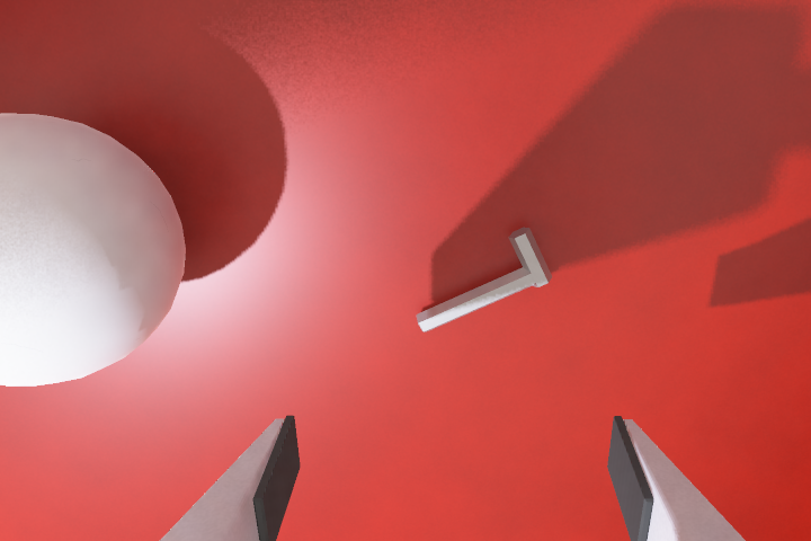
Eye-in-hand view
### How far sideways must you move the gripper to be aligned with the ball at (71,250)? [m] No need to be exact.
Left: 0.09 meters.

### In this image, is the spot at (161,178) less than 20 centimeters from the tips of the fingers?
Yes.

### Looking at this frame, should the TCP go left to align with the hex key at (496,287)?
No.

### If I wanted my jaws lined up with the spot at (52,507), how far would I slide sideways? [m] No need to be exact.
Left: 0.16 meters.

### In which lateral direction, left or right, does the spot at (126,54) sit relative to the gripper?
Left.

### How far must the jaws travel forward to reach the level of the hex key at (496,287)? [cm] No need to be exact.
Approximately 5 centimeters.

